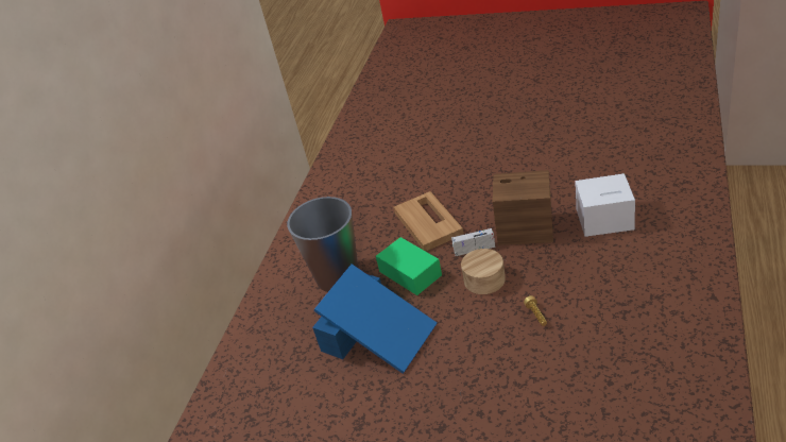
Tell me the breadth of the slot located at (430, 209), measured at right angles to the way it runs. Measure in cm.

1.5

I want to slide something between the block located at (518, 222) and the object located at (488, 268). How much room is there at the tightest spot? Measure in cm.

4.0

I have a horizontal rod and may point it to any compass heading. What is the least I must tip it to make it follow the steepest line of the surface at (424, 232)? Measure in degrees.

0

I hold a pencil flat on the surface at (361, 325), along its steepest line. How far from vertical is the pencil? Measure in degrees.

61

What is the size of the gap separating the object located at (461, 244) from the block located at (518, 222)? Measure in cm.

0.4

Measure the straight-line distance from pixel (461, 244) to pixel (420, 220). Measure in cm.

8.9

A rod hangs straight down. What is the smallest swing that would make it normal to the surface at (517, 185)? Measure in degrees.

1

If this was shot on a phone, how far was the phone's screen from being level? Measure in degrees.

51

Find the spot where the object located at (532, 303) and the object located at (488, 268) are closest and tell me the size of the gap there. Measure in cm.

4.4

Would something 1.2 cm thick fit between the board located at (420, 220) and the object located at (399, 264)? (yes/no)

yes

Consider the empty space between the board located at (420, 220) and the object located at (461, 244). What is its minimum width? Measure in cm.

2.3

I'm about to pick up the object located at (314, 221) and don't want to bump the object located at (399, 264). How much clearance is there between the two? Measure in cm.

2.5

